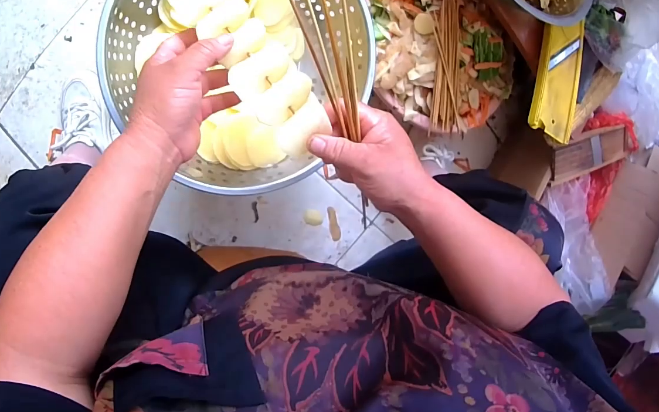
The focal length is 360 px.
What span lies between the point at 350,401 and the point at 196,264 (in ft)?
0.986

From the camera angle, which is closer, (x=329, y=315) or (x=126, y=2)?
(x=329, y=315)

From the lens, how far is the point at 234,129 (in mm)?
422

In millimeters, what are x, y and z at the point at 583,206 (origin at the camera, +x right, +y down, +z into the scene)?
(665, 32, 776)

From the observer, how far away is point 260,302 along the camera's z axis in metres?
0.283

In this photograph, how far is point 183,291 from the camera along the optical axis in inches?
15.29

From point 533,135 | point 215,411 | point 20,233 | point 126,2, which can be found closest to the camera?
point 215,411

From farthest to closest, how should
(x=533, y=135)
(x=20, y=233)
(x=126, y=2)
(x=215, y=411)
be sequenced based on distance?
(x=533, y=135) > (x=126, y=2) > (x=20, y=233) > (x=215, y=411)

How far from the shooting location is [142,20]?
0.358 m

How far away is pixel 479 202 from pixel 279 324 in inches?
11.86

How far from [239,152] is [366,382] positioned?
312 mm

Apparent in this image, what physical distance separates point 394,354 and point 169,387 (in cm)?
14.8

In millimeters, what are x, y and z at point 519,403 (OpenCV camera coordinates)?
(119, 126, 178)

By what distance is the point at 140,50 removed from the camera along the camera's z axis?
1.204 ft

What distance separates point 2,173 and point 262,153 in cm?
62.8

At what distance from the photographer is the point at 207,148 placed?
429 mm

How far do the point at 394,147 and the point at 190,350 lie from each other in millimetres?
226

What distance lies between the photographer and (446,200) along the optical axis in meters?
0.324

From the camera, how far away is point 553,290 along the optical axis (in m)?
0.317

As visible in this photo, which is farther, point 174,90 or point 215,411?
point 174,90

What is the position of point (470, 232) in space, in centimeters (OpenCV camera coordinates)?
(13.3, 2.8, 32.3)

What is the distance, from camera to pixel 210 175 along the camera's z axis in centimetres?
42.0

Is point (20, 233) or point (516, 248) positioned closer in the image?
point (20, 233)
